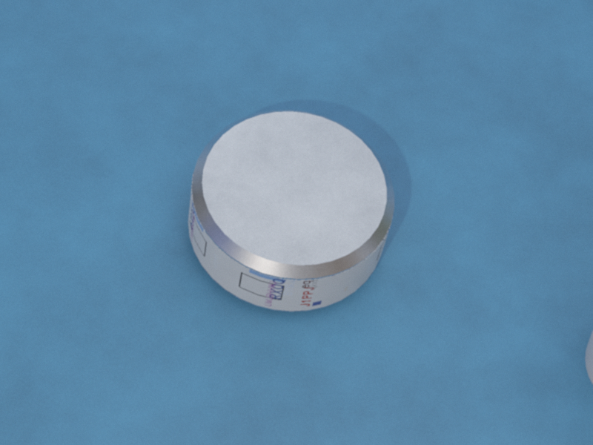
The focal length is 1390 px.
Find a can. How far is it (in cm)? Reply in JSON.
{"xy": [290, 210], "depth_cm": 56.7}
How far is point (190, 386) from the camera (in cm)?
55.7
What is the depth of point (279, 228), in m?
0.562
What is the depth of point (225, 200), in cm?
56.6
